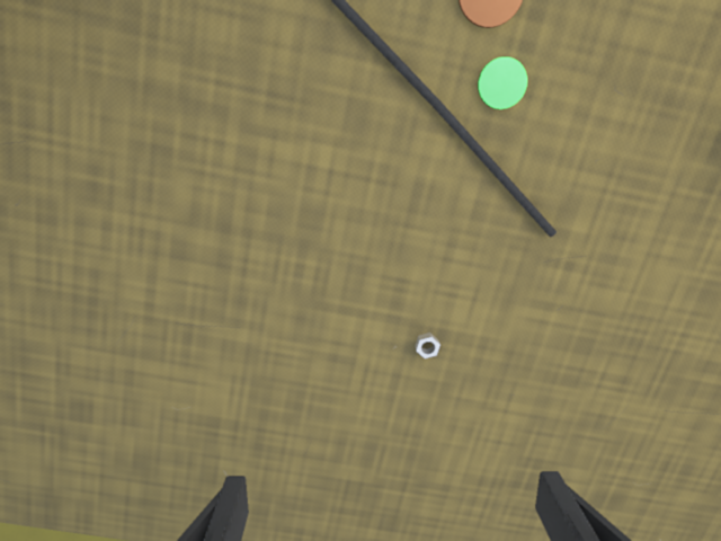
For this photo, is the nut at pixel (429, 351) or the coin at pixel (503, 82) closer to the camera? the coin
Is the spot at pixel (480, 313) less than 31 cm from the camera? yes
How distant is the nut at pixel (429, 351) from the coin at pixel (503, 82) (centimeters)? approx. 11.9 cm
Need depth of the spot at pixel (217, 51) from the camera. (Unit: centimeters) approx. 18.3 cm
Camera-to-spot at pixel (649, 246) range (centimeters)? approx. 21.0 cm
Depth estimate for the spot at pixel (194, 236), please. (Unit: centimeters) approx. 20.5 cm
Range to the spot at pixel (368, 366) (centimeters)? approx. 22.6 cm
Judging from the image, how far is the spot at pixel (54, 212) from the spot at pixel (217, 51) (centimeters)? approx. 9.7 cm
